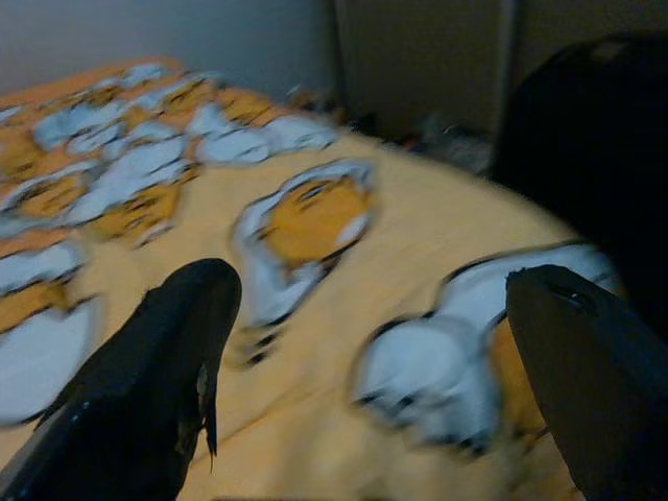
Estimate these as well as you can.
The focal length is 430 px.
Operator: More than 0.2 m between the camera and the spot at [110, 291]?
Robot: yep
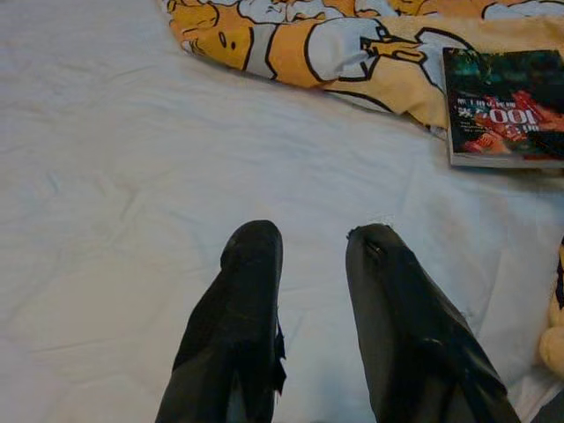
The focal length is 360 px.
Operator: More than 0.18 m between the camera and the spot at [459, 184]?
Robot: yep
